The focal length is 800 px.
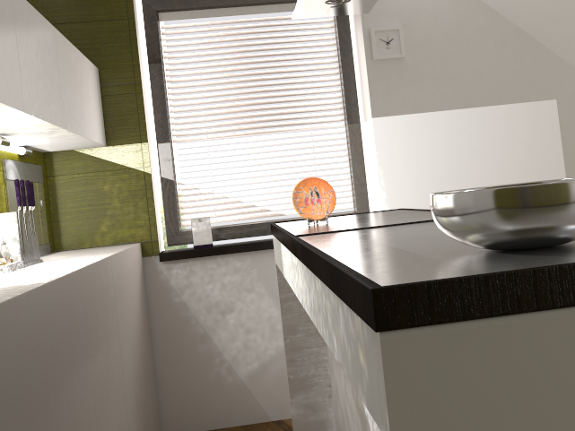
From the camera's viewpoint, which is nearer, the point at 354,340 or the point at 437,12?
the point at 354,340

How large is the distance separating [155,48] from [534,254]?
3761 mm

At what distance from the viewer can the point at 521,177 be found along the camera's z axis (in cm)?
450

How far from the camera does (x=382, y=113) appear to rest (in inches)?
175

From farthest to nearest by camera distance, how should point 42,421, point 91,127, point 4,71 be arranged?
point 91,127 → point 4,71 → point 42,421

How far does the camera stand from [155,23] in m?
4.62

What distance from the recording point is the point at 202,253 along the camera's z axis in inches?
175

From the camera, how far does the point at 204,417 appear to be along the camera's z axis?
4524mm

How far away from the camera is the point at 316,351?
3.90 meters

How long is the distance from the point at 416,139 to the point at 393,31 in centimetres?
62

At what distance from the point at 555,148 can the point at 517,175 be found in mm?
281

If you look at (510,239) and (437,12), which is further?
(437,12)

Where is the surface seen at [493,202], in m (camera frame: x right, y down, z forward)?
(0.31, -0.02, 1.18)

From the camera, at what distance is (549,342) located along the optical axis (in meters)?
0.98

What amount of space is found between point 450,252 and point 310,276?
58 centimetres

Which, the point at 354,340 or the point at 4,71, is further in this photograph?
the point at 4,71

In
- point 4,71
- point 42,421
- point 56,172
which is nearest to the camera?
point 42,421

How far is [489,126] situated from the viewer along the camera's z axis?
448 cm

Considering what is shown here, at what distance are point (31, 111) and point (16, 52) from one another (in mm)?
224

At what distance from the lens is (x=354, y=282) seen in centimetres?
110

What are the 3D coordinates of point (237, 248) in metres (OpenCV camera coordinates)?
(-0.28, 0.18, 4.46)

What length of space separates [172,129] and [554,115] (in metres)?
2.22

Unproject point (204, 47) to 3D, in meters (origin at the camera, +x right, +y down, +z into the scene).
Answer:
(-0.48, -0.98, 4.68)
